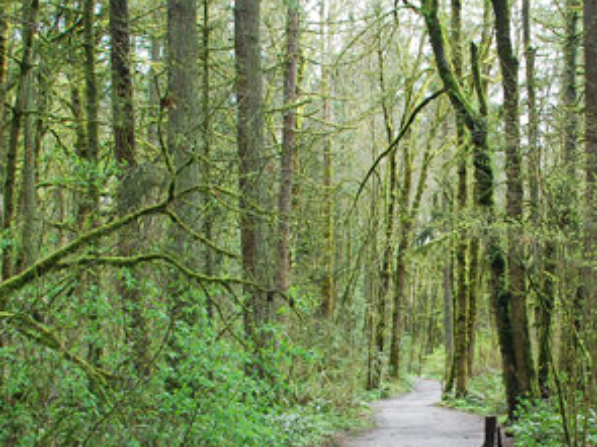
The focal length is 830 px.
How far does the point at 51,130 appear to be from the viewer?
47.4ft

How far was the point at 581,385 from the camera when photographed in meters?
10.3

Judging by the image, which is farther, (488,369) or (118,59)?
(488,369)

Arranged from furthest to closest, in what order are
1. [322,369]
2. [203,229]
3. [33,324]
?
[322,369] > [203,229] > [33,324]

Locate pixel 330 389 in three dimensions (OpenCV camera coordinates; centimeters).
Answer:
(70, 346, 1731)

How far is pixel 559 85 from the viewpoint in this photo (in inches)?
738

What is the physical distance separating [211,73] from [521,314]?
707 cm

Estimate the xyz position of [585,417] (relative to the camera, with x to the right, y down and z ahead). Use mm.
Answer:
(3616, 2447, 10125)

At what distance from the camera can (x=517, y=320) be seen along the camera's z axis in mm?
13396

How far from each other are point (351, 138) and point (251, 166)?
64.7ft

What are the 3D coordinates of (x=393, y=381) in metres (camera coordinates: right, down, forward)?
(3.40, 5.60, 29.23)

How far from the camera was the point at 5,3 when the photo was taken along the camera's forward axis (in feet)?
28.3

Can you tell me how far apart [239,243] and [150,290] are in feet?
20.6

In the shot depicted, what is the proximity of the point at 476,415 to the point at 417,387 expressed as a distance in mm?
13716

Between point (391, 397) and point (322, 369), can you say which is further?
point (391, 397)

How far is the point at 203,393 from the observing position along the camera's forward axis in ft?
23.9

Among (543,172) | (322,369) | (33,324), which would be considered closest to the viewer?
(33,324)

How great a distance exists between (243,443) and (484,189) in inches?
282

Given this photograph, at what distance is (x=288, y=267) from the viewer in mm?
18363

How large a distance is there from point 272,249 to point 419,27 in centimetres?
1318

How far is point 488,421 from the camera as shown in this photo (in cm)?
1194

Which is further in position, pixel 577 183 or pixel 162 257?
pixel 577 183

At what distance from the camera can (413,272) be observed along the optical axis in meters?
33.6
